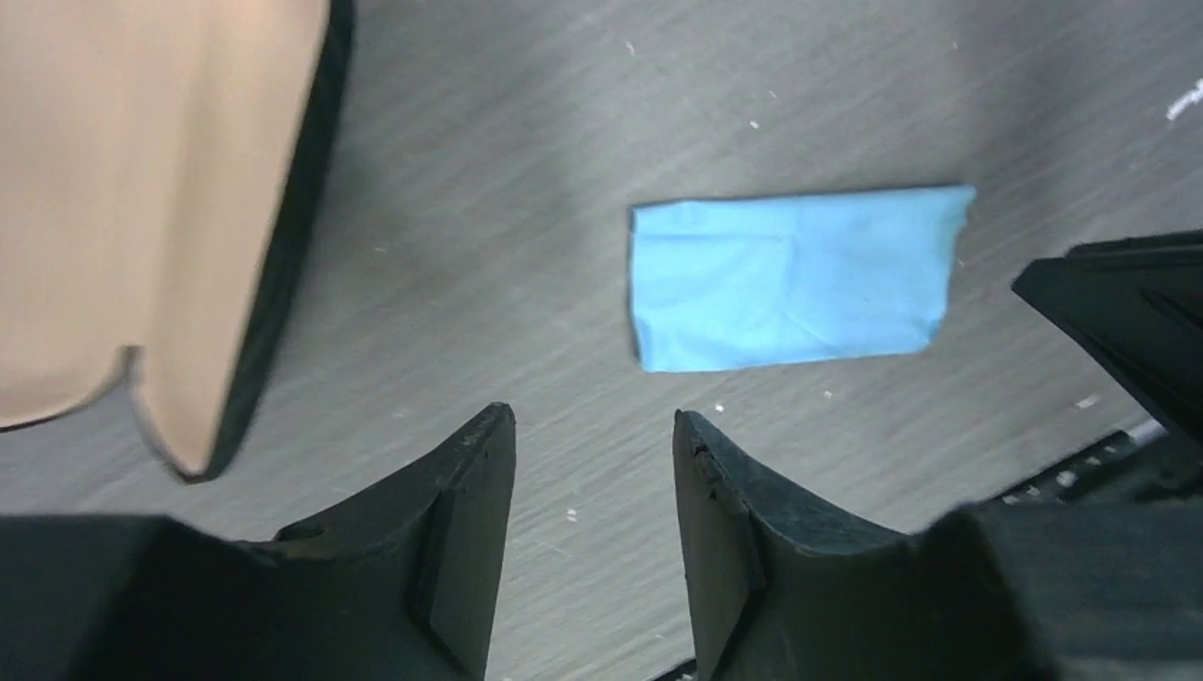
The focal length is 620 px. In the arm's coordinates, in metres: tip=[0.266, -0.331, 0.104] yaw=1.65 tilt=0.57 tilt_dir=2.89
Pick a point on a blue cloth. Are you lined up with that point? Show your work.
Blue cloth: pixel (803, 277)
Going straight down, the gripper lands at: (547, 317)
Error right in the image ≈ 0.100 m
Error up in the image ≈ 0.012 m
Image right, in the arm's axes = (cos(yaw), sin(yaw)) = (cos(1.65), sin(1.65)) = (-0.079, 0.997)
Image up, in the arm's axes = (-sin(yaw), cos(yaw)) = (-0.997, -0.079)
Move = error right × image right + error up × image up = 0.100 × (-0.079, 0.997) + 0.012 × (-0.997, -0.079) = (-0.020, 0.099) m
New position = tip + move = (0.266, -0.331) + (-0.020, 0.099) = (0.246, -0.232) m
Length of the move = √((-0.020)² + 0.099²) = 0.101 m
Lined up (within 0.02 m)? 0.101 ≥ 0.02, so no
